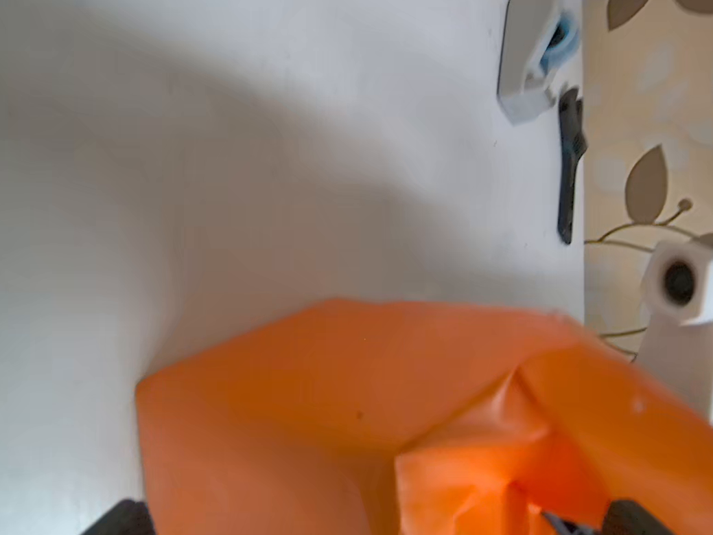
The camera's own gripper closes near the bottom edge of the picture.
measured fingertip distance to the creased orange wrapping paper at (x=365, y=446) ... 24 millimetres
